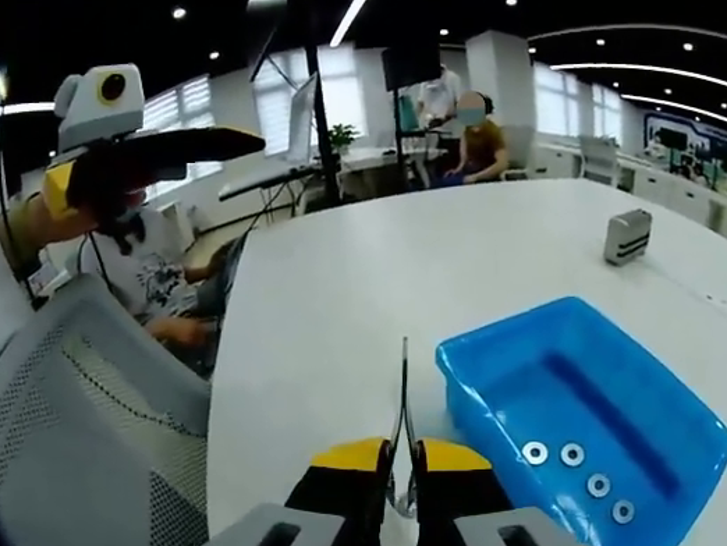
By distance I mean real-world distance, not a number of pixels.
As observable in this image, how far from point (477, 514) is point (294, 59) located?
445.0cm

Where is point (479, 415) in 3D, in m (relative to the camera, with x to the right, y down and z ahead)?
(0.055, 0.068, 0.121)

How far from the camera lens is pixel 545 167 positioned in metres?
2.572

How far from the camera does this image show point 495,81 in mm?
2746

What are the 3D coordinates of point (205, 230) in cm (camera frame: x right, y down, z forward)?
(-232.8, -65.2, 385.3)

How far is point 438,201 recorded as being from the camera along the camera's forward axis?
64.1 cm

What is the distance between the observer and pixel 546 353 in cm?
18.4

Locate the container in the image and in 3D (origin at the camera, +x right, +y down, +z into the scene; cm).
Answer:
[507, 336], at (9.0, 3.9, 16.6)

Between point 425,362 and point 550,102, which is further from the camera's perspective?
point 550,102

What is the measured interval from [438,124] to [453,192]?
5.435ft

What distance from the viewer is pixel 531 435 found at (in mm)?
138

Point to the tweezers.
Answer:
[401, 400]

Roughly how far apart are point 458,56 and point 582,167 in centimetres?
283.5

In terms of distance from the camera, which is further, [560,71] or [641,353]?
[560,71]

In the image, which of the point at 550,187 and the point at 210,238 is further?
the point at 210,238

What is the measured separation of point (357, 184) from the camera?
8.939 ft

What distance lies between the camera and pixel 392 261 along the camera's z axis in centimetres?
39.1

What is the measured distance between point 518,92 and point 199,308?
3919 millimetres

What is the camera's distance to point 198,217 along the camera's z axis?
12.305 ft
